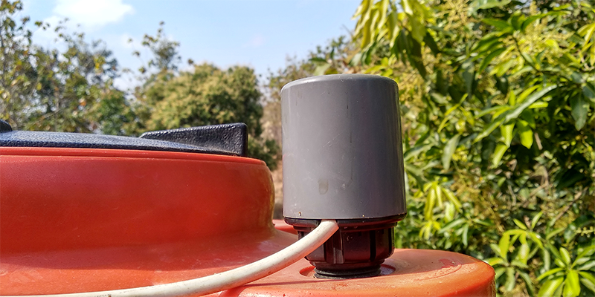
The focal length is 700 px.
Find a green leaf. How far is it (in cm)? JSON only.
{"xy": [528, 102], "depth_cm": 178.8}
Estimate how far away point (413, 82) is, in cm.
220.5
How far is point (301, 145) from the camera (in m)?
1.197
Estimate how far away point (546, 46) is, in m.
1.926
